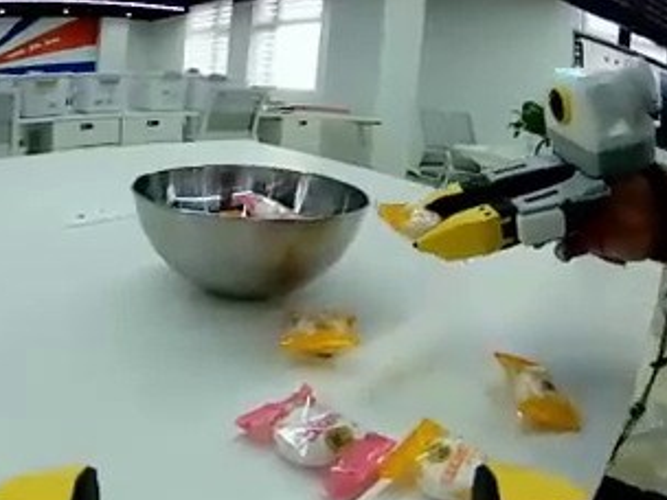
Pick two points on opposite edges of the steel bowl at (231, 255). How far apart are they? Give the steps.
True size: about 15.6 cm
Edge pixels: (145, 231), (356, 231)
Size in the image = 356 - 145 = 211 px
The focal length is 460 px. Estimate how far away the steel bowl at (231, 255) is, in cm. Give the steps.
Distance from the camera = focal length * true size / size in the image = 460 * 15.6 / 211 = 34.0 cm
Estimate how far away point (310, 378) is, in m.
0.290
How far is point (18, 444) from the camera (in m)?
0.198
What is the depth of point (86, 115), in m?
2.293
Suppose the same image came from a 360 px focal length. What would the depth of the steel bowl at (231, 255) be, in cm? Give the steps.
Distance from the camera = focal length * true size / size in the image = 360 * 15.6 / 211 = 26.6 cm
